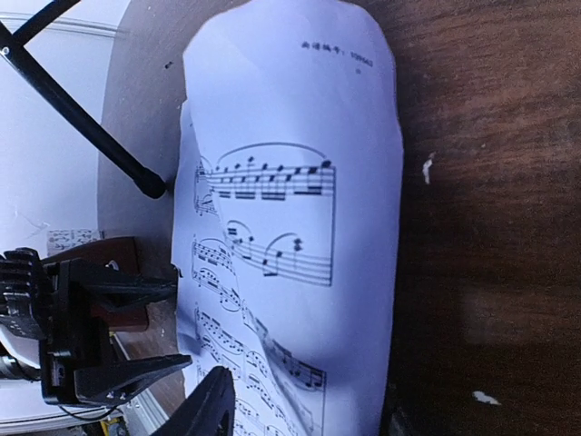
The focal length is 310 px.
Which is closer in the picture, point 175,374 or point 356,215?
point 356,215

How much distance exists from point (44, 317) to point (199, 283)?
0.113 metres

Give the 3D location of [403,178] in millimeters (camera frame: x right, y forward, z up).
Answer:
(32, 86, 11)

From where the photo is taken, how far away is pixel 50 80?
0.131m

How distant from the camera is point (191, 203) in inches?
7.46

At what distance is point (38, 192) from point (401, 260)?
0.773 meters

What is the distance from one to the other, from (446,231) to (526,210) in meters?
0.023

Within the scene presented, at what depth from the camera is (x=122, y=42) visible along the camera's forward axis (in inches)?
19.14

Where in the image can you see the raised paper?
(304, 413)

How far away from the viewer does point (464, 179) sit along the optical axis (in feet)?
0.238

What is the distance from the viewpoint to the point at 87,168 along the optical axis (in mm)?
612

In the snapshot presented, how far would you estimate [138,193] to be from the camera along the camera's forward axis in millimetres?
303

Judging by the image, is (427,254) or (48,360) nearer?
(427,254)

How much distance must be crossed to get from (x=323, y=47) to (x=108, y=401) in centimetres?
23.2

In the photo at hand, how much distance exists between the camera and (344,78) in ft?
0.214

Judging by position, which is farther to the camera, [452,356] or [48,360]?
[48,360]

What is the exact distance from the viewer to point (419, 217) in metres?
0.083

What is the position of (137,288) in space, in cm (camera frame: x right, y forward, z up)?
(-11.2, 19.5, -5.1)
